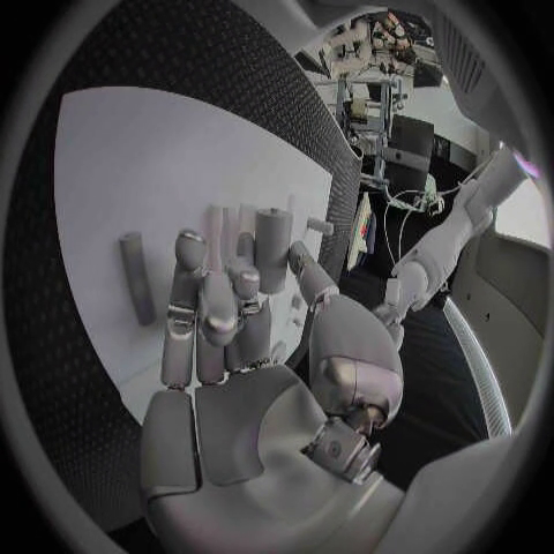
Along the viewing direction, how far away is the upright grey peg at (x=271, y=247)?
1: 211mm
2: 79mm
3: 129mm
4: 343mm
3
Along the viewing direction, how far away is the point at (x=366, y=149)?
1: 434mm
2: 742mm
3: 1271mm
3
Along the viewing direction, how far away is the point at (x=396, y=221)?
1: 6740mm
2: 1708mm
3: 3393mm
2
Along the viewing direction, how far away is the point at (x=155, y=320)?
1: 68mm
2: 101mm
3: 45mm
2
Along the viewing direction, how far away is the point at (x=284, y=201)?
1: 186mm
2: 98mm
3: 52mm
1
